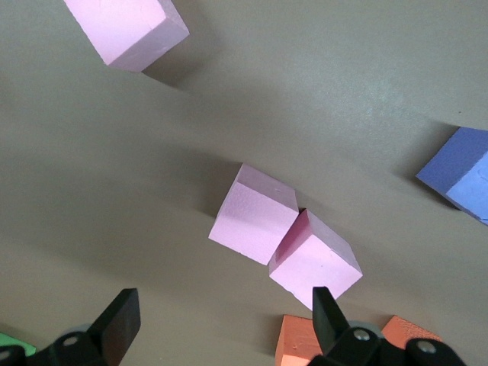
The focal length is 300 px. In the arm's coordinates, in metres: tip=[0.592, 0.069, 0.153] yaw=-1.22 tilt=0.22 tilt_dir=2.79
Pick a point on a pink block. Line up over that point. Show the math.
Pink block: at (258, 213)
Going straight down, the gripper lands at: (247, 223)
Error right in the picture: about 0.010 m
Error up in the picture: about 0.009 m
Picture right, in the arm's axes = (cos(yaw), sin(yaw)) = (cos(-1.22), sin(-1.22)) = (0.344, -0.939)
Picture up, in the arm's axes = (-sin(yaw), cos(yaw)) = (0.939, 0.344)
Move = error right * picture right + error up * picture up = 0.010 * (0.344, -0.939) + 0.009 * (0.939, 0.344) = (0.012, -0.006) m
Goal = tip + move = (0.592, 0.069) + (0.012, -0.006) = (0.604, 0.063) m
Distance to move = sqrt(0.012^2 + (-0.006)^2) = 0.013 m
Already lined up (within 0.02 m)? 0.013 < 0.02, so yes
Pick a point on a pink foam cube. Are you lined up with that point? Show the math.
Pink foam cube: at (313, 257)
Going straight down, the gripper lands at: (247, 223)
Error right in the picture: about 0.058 m
Error up in the picture: about -0.033 m
Picture right, in the arm's axes = (cos(yaw), sin(yaw)) = (cos(-1.22), sin(-1.22)) = (0.344, -0.939)
Picture up, in the arm's axes = (-sin(yaw), cos(yaw)) = (0.939, 0.344)
Move = error right * picture right + error up * picture up = 0.058 * (0.344, -0.939) + (-0.033) * (0.939, 0.344) = (-0.011, -0.066) m
Goal = tip + move = (0.592, 0.069) + (-0.011, -0.066) = (0.581, 0.003) m
Distance to move = sqrt((-0.011)^2 + (-0.066)^2) = 0.067 m
Lined up (within 0.02 m)? 0.067 >= 0.02, so no
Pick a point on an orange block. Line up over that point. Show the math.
Orange block: at (399, 331)
Going straight down, the gripper lands at: (247, 223)
Error right in the picture: about 0.159 m
Error up in the picture: about -0.140 m
Picture right, in the arm's axes = (cos(yaw), sin(yaw)) = (cos(-1.22), sin(-1.22)) = (0.344, -0.939)
Picture up, in the arm's axes = (-sin(yaw), cos(yaw)) = (0.939, 0.344)
Move = error right * picture right + error up * picture up = 0.159 * (0.344, -0.939) + (-0.140) * (0.939, 0.344) = (-0.077, -0.197) m
Goal = tip + move = (0.592, 0.069) + (-0.077, -0.197) = (0.515, -0.128) m
Distance to move = sqrt((-0.077)^2 + (-0.197)^2) = 0.212 m
Already lined up (within 0.02 m)? 0.212 >= 0.02, so no
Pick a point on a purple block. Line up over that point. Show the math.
Purple block: at (456, 171)
Going straight down, the gripper lands at: (247, 223)
Error right in the picture: about 0.169 m
Error up in the picture: about 0.045 m
Picture right, in the arm's axes = (cos(yaw), sin(yaw)) = (cos(-1.22), sin(-1.22)) = (0.344, -0.939)
Picture up, in the arm's axes = (-sin(yaw), cos(yaw)) = (0.939, 0.344)
Move = error right * picture right + error up * picture up = 0.169 * (0.344, -0.939) + 0.045 * (0.939, 0.344) = (0.100, -0.143) m
Goal = tip + move = (0.592, 0.069) + (0.100, -0.143) = (0.692, -0.074) m
Distance to move = sqrt(0.100^2 + (-0.143)^2) = 0.174 m
Already lined up (within 0.02 m)? 0.174 >= 0.02, so no
